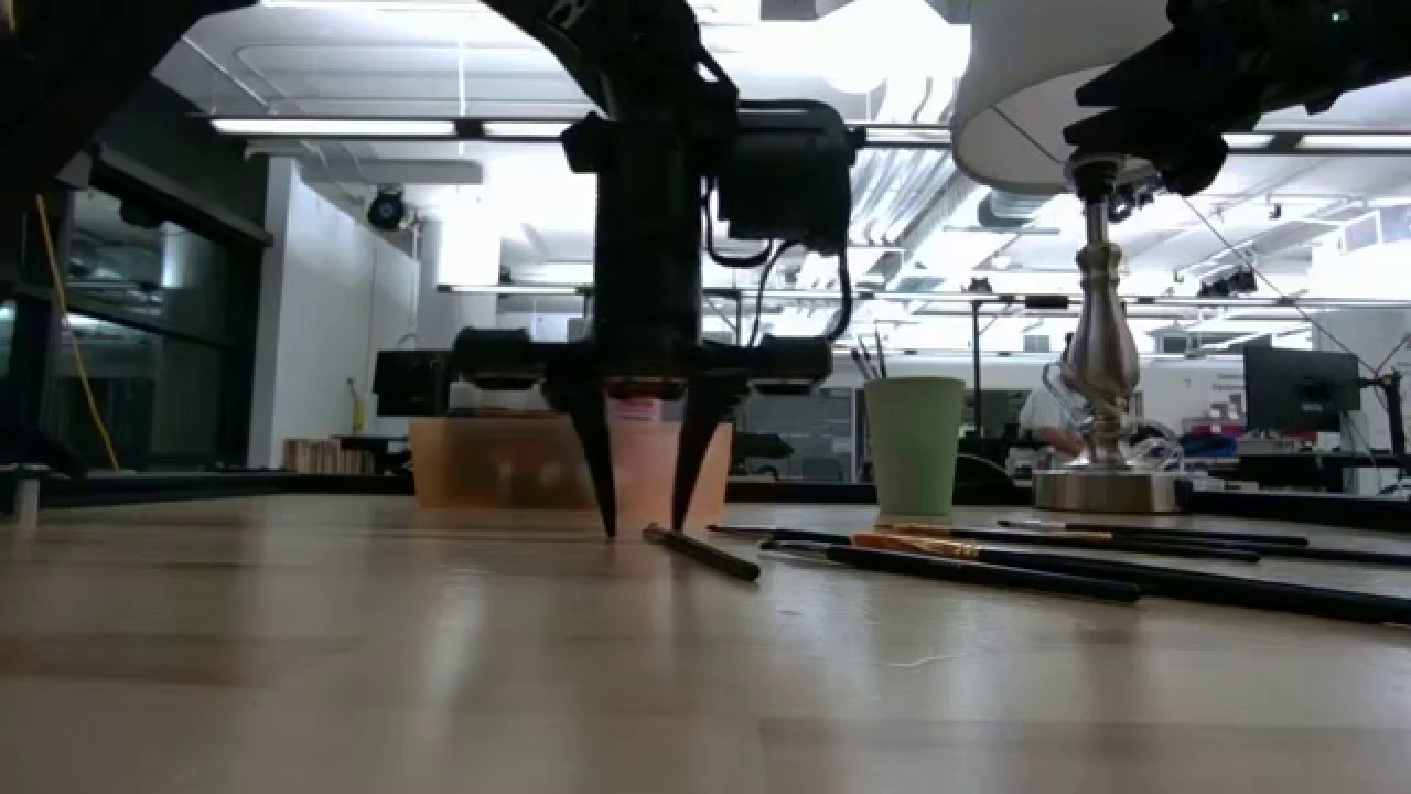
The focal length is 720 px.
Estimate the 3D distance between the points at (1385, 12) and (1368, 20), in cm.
0.9
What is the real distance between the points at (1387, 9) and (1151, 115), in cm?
11.7
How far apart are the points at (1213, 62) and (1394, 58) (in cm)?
10.5
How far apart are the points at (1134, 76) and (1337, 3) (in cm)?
11.1
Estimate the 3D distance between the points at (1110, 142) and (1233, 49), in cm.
8.6
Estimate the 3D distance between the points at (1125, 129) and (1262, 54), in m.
0.084
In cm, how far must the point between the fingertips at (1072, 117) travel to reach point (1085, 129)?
2.0
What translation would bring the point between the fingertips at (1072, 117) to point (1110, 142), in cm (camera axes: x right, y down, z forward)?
2.8, 1.3, 0.7
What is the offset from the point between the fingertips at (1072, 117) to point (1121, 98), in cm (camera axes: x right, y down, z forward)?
1.3, 0.0, -3.1
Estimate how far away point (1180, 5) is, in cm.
47.7
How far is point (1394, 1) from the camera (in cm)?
40.1
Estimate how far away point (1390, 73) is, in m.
0.419
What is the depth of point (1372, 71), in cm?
41.6
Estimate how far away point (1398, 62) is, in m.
0.412
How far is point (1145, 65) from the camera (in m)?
0.430
